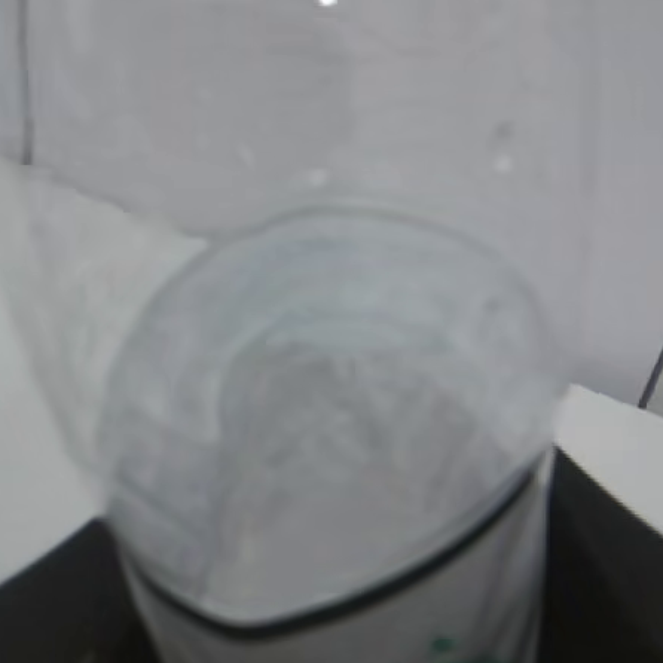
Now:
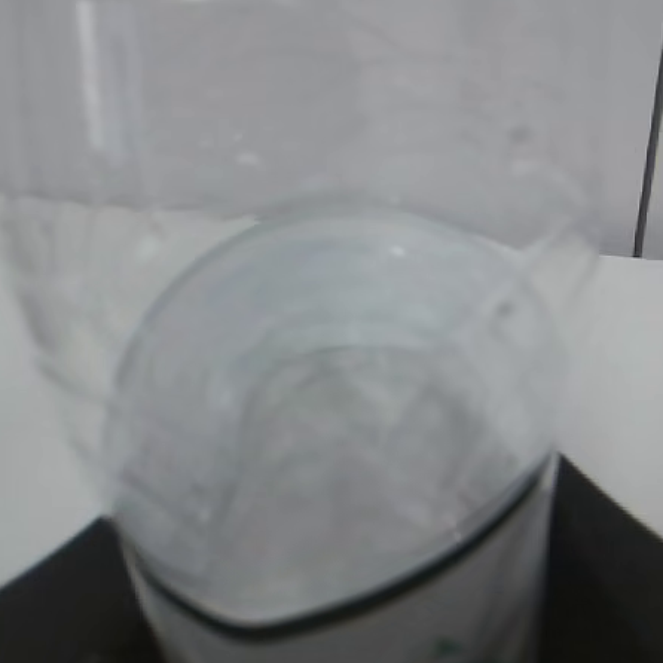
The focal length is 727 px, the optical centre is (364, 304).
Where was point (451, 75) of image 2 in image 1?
[522, 204]
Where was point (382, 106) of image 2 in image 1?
[451, 212]
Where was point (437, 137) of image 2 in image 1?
[493, 255]
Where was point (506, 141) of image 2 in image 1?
[553, 278]
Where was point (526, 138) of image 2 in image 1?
[573, 281]
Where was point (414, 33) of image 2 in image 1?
[501, 157]
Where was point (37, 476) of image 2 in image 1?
[32, 468]
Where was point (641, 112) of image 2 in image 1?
out of view
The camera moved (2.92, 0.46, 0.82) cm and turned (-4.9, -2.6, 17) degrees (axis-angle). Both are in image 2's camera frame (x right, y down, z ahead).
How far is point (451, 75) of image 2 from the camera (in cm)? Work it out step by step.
Match in image 1: (522, 204)
Lens distortion: small
With the camera's turn undone = (522, 204) rotated by (4.9, 2.6, -17) degrees = (513, 91)
Parallax in x = 513 - 451 = 62 px
Pixels from centre = 513 - 364 = 149 px
Depth = (focal length * move right - pixels from centre * move ahead) / parallax = (727 * 2.92 - 149 * 0.82) / 62 = (2122.84 - 122.18) / 62 = 2000.66 / 62 = 32.3 cm
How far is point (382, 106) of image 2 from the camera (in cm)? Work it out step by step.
Match in image 1: (451, 212)
Lens distortion: small
With the camera's turn undone = (451, 212) rotated by (4.9, 2.6, -17) degrees = (445, 121)
Parallax in x = 445 - 382 = 63 px
Pixels from centre = 445 - 364 = 81 px
Depth = (focal length * move right - pixels from centre * move ahead) / parallax = (727 * 2.92 - 81 * 0.82) / 63 = (2122.84 - 66.42) / 63 = 2056.42 / 63 = 32.6 cm
